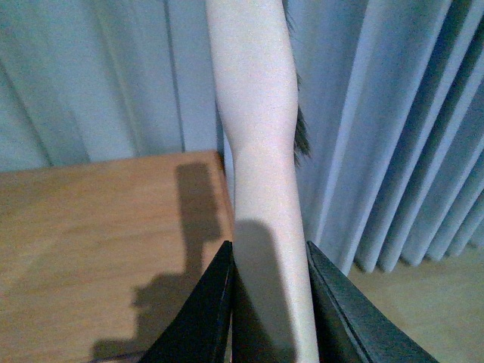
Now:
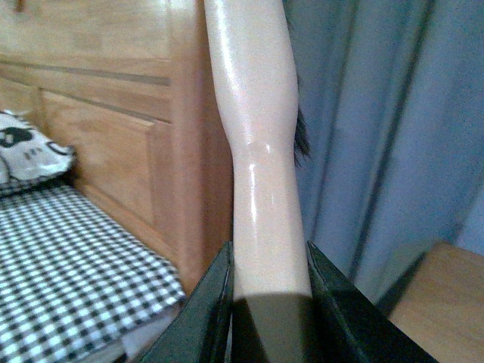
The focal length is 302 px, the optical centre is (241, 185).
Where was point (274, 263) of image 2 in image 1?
moved
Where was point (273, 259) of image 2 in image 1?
moved
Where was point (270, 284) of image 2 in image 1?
moved
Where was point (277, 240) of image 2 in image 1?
moved
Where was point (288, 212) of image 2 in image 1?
moved
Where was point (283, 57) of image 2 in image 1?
moved
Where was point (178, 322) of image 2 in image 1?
on the gripper
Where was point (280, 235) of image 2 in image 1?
moved
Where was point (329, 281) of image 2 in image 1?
on the gripper
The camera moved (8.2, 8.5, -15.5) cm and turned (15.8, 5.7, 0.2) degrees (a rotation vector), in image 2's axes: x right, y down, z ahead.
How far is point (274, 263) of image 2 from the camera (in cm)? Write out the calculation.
Same point in image 1: it moved, so can't triangulate
Depth ≈ 8.4 cm
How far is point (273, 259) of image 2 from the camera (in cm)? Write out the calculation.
Same point in image 1: it moved, so can't triangulate
Depth ≈ 8.4 cm
